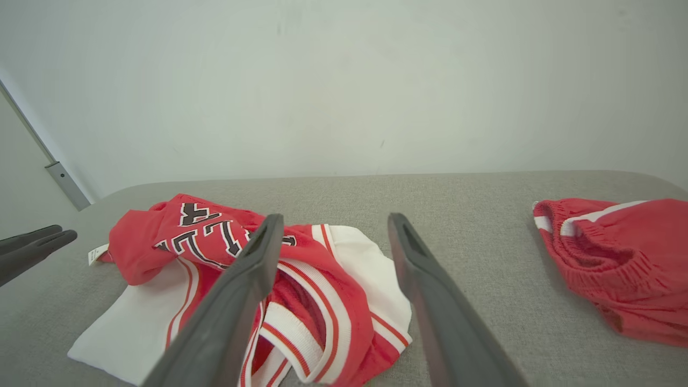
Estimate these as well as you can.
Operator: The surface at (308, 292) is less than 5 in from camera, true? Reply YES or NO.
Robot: NO.
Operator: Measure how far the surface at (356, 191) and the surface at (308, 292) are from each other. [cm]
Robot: 22.3 cm.
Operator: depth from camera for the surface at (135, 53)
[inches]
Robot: 23.1 in.
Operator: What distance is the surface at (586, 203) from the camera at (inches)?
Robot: 9.7 in.
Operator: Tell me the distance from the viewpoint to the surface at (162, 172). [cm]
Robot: 76.4 cm.
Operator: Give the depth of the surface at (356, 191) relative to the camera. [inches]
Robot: 15.5 in.
